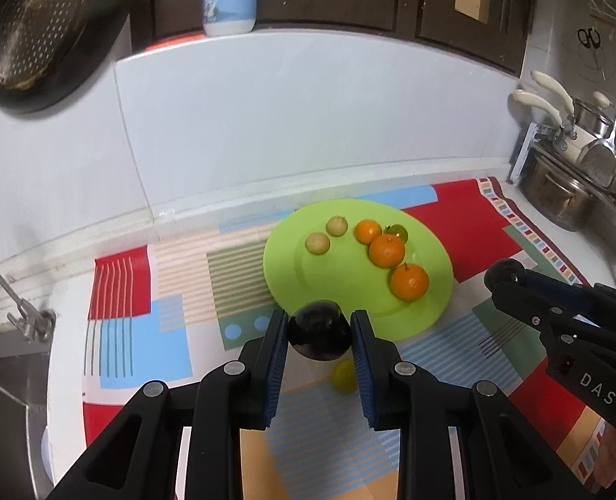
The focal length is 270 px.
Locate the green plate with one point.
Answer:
(434, 305)

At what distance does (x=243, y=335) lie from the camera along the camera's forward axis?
9.93 inches

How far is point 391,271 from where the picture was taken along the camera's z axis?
30.7 centimetres

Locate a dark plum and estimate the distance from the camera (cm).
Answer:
[320, 330], 10.6 cm

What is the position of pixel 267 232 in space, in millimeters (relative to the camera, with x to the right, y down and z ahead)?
(-51, -22, 346)

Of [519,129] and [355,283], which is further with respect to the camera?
[519,129]

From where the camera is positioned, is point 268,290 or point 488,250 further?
point 488,250

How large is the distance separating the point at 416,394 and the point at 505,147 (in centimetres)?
62.6

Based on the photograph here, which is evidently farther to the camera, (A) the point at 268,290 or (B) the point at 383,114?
(B) the point at 383,114

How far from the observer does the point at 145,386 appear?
0.219 ft

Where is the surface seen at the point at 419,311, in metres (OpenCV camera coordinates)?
(0.113, 0.063, 0.256)

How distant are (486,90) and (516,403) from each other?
0.476m

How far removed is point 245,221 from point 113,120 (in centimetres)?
21.2

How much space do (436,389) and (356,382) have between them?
0.153 m

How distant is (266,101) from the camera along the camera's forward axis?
270 mm

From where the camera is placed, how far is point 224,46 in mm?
211

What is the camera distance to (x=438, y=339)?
0.247 meters

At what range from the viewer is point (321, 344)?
0.106 meters

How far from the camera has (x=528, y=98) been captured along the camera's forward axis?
0.328m
